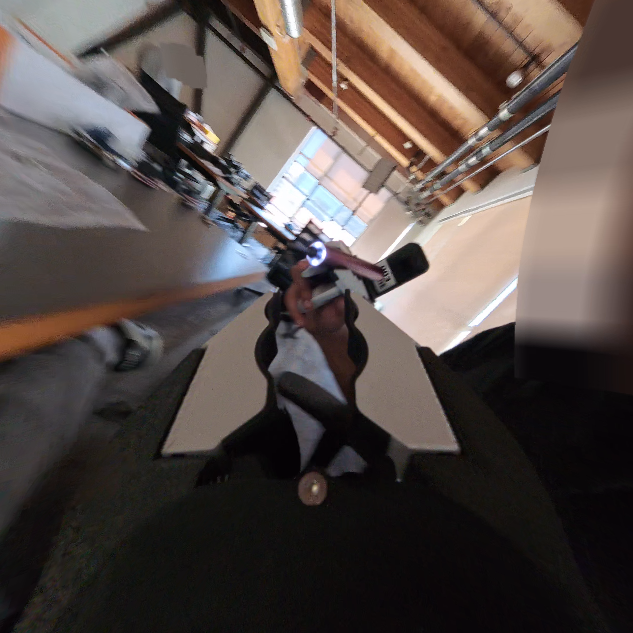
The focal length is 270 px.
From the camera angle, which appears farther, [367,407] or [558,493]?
[558,493]

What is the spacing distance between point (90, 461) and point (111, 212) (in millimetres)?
287

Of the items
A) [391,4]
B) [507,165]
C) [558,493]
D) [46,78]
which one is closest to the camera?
[558,493]

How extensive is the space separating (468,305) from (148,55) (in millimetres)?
4741

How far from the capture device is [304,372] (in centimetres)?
223.8

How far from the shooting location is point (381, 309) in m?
4.727

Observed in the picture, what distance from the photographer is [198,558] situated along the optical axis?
4.3 centimetres

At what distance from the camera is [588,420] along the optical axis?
23.1 cm

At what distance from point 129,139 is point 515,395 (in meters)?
0.861

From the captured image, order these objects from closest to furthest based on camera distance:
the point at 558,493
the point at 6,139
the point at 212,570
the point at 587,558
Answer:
the point at 212,570 → the point at 587,558 → the point at 558,493 → the point at 6,139

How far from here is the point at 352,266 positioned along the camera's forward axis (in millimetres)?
272

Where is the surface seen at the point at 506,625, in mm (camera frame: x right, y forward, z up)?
(27, 37, -43)

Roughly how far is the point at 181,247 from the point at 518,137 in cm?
411.7

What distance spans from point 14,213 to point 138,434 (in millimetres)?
278

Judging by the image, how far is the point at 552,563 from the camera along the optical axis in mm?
45

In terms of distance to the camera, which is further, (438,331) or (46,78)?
(438,331)

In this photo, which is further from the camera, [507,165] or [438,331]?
[507,165]

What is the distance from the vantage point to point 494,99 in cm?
300.9

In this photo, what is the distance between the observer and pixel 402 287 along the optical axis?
4405mm

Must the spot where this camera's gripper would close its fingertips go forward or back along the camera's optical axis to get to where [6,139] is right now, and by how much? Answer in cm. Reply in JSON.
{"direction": "forward", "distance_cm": 14.9}

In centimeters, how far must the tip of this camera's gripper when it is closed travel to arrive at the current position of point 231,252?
48.6

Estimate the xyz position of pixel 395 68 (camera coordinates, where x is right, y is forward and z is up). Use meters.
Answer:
(1.144, 3.863, 3.609)

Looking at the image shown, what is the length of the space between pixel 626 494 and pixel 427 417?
0.806 feet

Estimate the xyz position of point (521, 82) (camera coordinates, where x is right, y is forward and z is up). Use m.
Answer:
(2.152, 2.794, 2.461)

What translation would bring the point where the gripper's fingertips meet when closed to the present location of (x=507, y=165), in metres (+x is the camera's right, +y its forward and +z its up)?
(2.772, 3.694, 2.170)

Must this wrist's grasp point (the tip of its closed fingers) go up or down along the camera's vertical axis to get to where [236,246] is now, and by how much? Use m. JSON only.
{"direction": "up", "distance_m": 0.161}

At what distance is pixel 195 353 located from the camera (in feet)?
0.294
